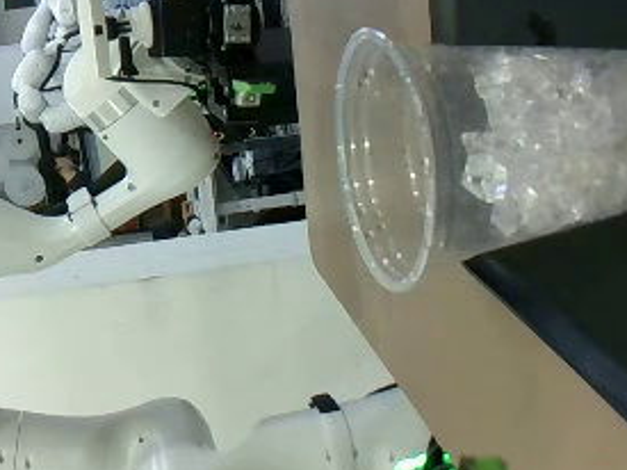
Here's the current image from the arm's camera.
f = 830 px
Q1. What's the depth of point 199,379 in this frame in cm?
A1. 198.5

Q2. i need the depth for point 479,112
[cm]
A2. 25.7

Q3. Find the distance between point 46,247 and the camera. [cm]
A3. 77.8

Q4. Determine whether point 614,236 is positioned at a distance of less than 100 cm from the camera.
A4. Yep

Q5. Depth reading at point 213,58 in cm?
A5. 63.4

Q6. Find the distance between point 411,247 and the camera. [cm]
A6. 28.4

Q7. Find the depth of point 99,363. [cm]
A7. 190.6

